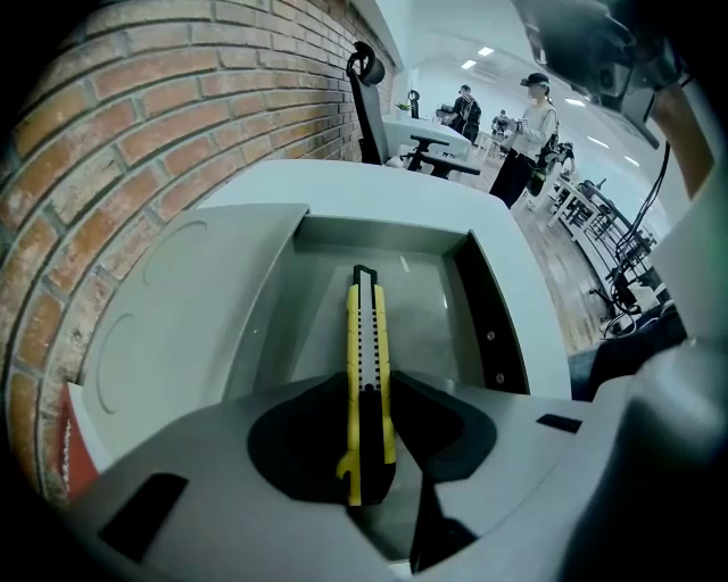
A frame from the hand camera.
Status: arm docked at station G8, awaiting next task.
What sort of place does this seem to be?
An indoor office or lab workspace
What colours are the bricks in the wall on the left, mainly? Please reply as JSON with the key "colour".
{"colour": "reddish-orange"}
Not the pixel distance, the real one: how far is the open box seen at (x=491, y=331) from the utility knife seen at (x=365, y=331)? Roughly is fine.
10 cm
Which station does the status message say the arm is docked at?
The arm is docked at station G8.
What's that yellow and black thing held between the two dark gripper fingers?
A utility knife
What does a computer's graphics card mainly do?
Renders images for the display
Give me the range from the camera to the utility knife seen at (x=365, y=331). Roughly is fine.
11 cm
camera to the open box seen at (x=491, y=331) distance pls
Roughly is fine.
11 cm
